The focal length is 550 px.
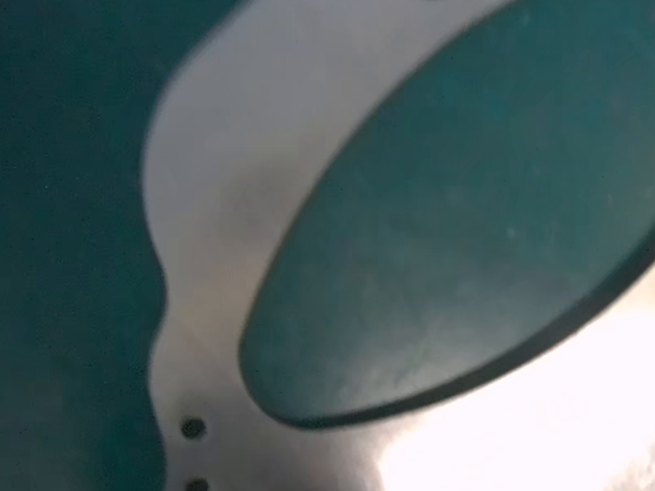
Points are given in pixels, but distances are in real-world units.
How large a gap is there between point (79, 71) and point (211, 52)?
1.6 cm

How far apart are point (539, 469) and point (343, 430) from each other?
42 millimetres

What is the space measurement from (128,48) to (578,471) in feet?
0.34

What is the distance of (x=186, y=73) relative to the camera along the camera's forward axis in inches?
3.41

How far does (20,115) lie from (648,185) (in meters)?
0.10

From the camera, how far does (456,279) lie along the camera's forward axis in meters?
0.10

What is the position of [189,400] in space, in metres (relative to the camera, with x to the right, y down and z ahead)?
(-0.021, 0.023, 0.090)

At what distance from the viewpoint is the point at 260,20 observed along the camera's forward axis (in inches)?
3.44

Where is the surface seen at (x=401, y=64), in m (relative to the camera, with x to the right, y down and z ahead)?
(0.012, -0.025, 0.090)

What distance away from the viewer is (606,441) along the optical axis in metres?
0.10

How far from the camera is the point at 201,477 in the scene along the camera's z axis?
91 millimetres

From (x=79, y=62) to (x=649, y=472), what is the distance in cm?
12.2

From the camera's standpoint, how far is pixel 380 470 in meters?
0.10

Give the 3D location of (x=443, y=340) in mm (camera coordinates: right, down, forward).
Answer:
(21, 16, 96)

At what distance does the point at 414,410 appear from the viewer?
0.311 ft

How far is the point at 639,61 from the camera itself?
9.7 centimetres

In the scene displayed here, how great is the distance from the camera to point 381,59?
0.09 metres

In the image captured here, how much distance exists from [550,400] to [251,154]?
0.07 metres
